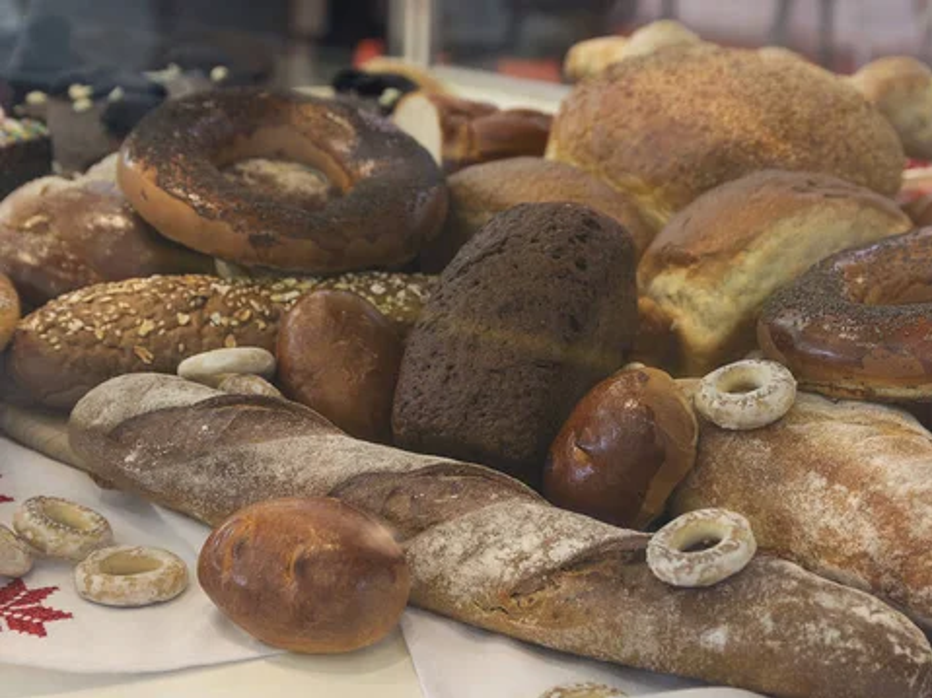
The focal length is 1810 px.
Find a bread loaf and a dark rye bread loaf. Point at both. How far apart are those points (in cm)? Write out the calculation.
Bread loaf: at (514, 551), depth ~ 85.7 cm
Dark rye bread loaf: at (518, 337), depth ~ 97.7 cm
Difference in the image plane ~ 10.5 cm
Depth difference = 97.7 - 85.7 = 12.0 cm
Distance = sqrt(difference in the image plane**2 + depth difference**2) = sqrt(10.5**2 + 12.0**2) = 15.9 cm
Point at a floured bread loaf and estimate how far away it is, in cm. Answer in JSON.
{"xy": [896, 523], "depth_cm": 86.5}
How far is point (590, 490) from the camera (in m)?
0.924
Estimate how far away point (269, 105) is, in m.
1.233
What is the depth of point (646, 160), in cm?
124.9
